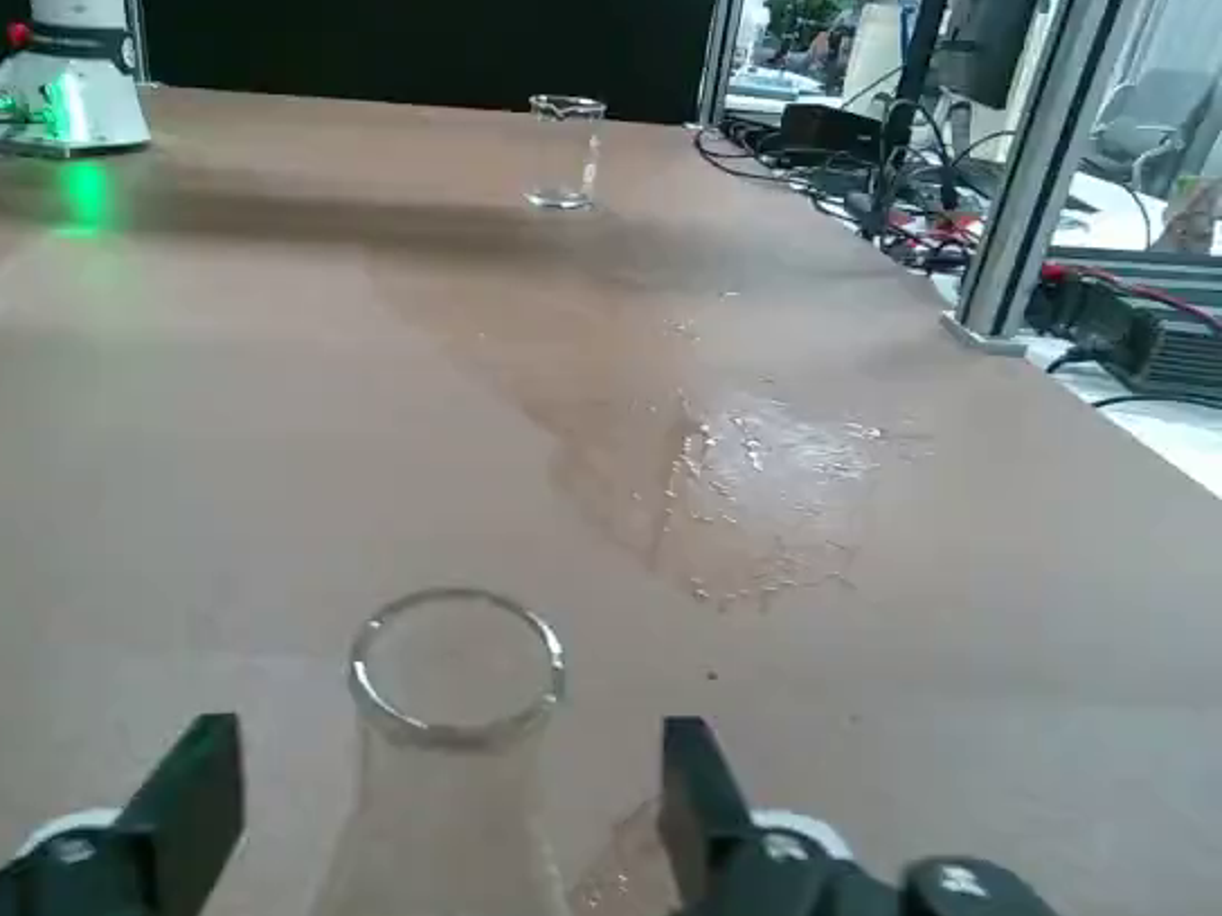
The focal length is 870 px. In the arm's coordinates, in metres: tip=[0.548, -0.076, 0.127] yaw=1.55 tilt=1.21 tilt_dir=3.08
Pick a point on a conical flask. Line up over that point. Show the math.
Conical flask: at (444, 878)
Spot straight below the gripper: below the image
Offset right in the image ≈ 0.001 m
Offset up in the image ≈ 0.057 m
Image right, in the arm's axes = (cos(yaw), sin(yaw)) = (cos(1.55), sin(1.55)) = (0.021, 1.000)
Image up, in the arm's axes = (-sin(yaw), cos(yaw)) = (-1.000, 0.021)
Move = offset right × image right + offset up × image up = 0.001 × (0.021, 1.000) + 0.057 × (-1.000, 0.021) = (-0.057, 0.002) m
New position = tip + move = (0.548, -0.076) + (-0.057, 0.002) = (0.491, -0.074) m
Length of the move = √((-0.057)² + 0.002²) = 0.057 m
Already lined up (within 0.02 m)? 0.057 ≥ 0.02, so no
